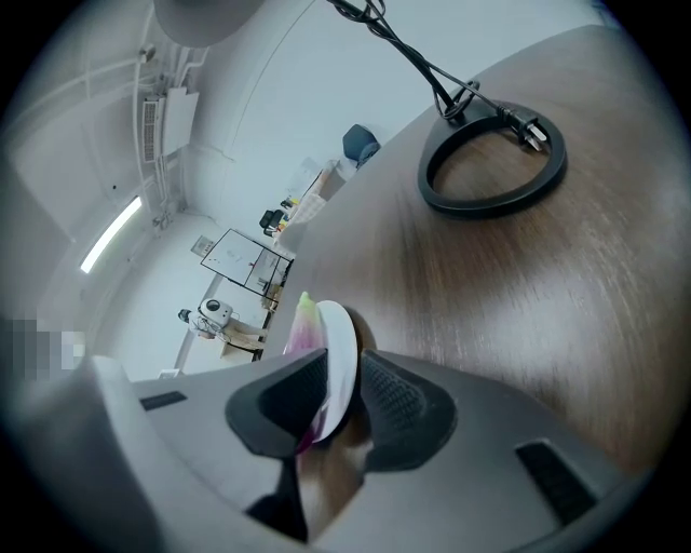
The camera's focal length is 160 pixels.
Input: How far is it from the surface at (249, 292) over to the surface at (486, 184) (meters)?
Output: 3.963 m.
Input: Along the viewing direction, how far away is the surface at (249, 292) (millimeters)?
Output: 3346 mm.
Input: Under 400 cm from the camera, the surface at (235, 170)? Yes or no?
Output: Yes.
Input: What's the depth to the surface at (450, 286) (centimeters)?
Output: 10.3 cm.
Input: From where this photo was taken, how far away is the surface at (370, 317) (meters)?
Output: 0.151 m.
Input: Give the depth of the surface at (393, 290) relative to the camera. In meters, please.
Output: 0.145 m.
